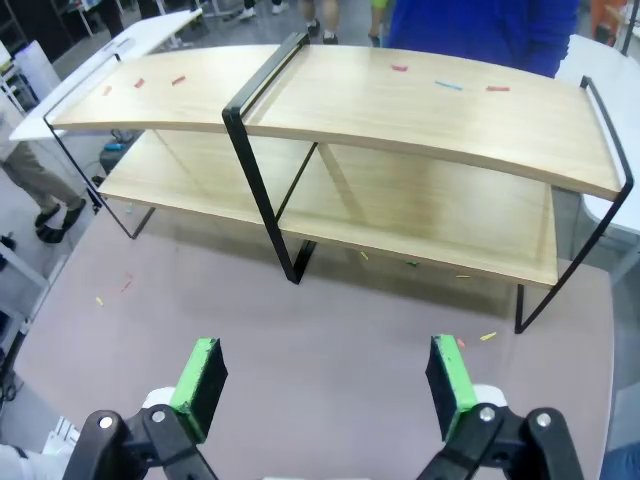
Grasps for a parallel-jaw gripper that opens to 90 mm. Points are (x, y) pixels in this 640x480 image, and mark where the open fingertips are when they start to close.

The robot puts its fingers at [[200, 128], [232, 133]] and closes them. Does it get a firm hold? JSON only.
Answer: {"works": false, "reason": "misses"}

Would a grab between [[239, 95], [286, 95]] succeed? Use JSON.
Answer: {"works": false, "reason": "off_balance"}

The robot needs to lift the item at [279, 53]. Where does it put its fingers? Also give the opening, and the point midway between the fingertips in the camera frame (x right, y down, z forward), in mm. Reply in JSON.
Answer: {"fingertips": [[239, 85], [282, 87]], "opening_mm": 59, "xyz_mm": [-71, -190, 394]}

